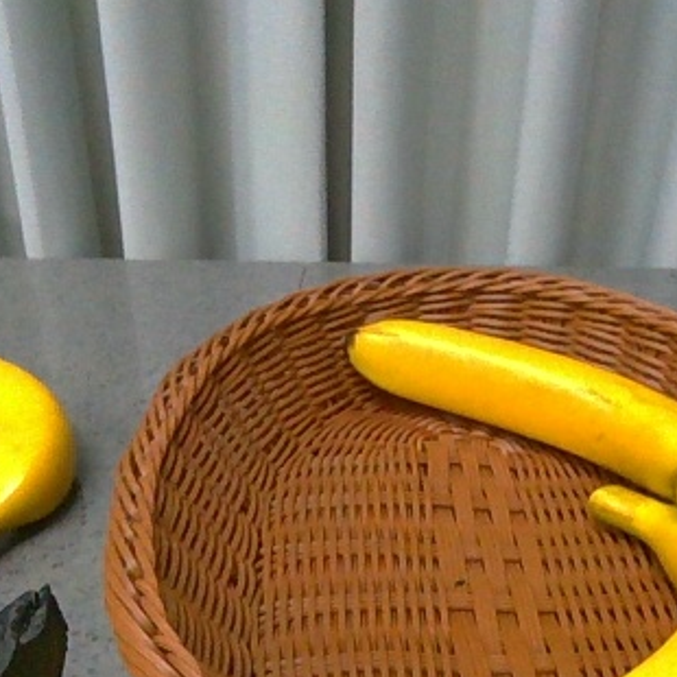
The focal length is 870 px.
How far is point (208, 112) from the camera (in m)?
0.626
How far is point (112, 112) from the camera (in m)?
0.603
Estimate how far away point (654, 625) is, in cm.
30.9
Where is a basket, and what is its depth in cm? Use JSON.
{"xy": [365, 586], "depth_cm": 32.5}
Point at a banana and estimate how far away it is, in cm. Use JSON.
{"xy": [549, 396], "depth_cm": 38.0}
